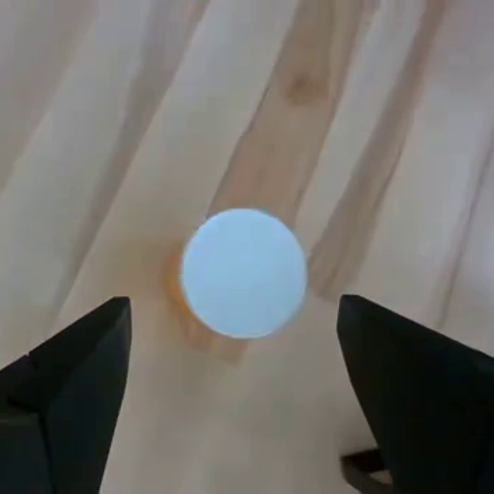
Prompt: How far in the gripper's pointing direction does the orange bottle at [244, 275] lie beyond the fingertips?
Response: 3.8 cm

